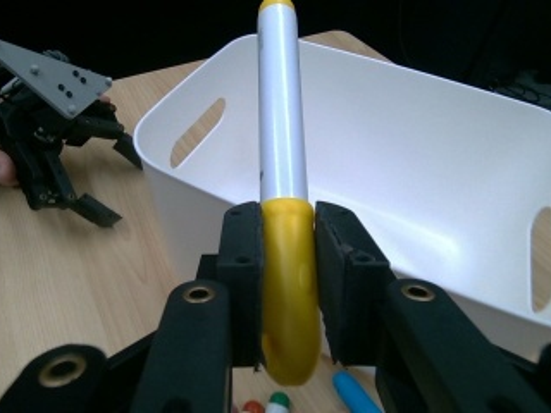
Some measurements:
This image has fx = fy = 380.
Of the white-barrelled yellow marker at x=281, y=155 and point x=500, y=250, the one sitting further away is point x=500, y=250.
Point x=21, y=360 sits 0.261 meters from the camera.
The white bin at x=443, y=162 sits 0.327 meters from the camera.
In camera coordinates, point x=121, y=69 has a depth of 1.498 meters.
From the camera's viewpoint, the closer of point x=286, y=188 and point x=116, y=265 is point x=286, y=188.
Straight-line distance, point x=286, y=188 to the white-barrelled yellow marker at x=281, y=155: 0.012 meters.
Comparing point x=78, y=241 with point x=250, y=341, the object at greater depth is point x=78, y=241.
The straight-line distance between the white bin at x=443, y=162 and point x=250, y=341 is 0.300 meters.
